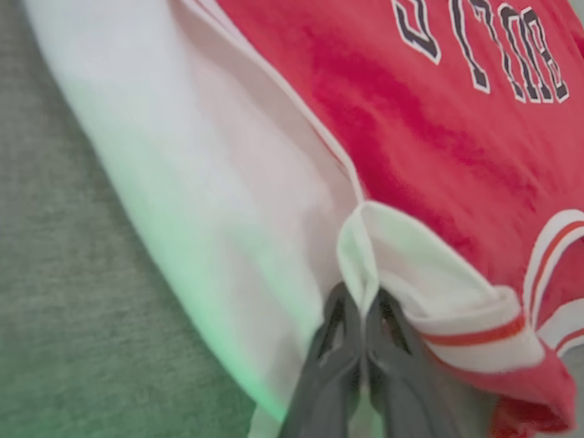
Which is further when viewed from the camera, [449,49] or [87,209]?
[449,49]

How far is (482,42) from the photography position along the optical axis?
0.662 ft

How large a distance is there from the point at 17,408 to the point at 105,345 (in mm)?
18

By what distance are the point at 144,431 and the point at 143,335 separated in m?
0.020

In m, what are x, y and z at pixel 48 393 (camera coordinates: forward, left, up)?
(0.088, 0.048, -0.034)

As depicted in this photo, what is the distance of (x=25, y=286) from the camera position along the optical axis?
90 mm

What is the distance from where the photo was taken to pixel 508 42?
217 millimetres

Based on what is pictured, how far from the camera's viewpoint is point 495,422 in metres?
0.136

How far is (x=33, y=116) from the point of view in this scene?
9.9 cm

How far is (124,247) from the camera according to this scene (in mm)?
100

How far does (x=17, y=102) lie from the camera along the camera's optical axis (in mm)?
98

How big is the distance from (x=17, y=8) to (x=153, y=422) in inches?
3.87

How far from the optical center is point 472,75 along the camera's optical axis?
0.185 m

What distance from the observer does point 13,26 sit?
10.3 centimetres

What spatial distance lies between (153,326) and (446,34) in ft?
0.566

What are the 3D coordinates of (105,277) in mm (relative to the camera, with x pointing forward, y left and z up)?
(97, 40, -13)

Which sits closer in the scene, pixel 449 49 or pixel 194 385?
pixel 194 385

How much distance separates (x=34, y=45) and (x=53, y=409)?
0.260 feet

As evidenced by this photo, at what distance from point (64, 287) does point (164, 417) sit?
0.115 ft

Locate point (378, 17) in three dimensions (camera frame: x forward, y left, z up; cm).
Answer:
(15.8, -3.3, 7.8)

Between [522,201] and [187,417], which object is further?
[522,201]
